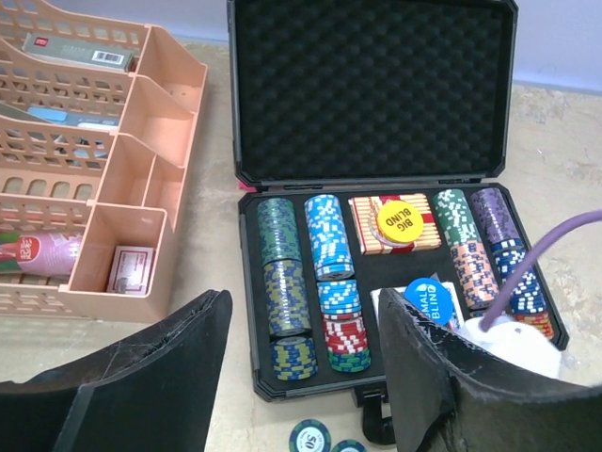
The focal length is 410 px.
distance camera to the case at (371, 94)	0.462 meters
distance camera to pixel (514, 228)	0.447 meters
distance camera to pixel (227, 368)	0.401 meters
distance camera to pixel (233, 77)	0.413 meters
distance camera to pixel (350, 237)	0.427 meters
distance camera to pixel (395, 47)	0.454 meters
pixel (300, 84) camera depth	0.442 meters
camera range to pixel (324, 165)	0.464 meters
